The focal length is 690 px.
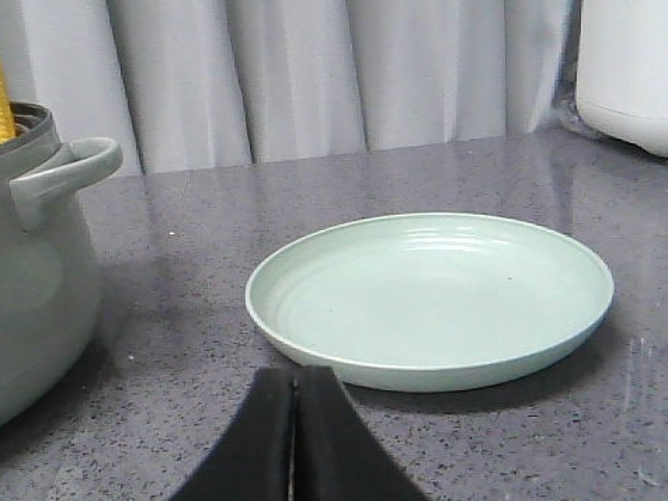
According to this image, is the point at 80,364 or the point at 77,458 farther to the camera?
the point at 80,364

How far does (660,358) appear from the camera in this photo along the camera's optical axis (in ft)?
1.164

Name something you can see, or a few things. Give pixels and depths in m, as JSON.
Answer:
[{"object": "green plate", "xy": [431, 291], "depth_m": 0.427}]

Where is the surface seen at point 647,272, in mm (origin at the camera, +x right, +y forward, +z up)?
(192, 443, -14)

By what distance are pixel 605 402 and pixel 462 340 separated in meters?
0.075

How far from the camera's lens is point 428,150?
763mm

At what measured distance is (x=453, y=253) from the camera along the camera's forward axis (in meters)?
0.458

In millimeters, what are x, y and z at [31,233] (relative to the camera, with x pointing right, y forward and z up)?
(-139, 315, 8)

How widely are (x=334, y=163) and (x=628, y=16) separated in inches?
12.00

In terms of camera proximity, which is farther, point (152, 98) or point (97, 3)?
point (152, 98)

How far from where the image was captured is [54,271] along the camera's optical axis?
0.333m

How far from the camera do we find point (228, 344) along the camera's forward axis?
15.79 inches

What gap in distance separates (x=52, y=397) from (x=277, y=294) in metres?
0.138

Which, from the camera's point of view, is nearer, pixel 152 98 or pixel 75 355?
pixel 75 355

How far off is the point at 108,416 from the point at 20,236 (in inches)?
3.95

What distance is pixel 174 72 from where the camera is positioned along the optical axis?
750mm

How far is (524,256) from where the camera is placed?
0.431 meters

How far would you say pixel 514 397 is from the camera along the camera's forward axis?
1.088 ft
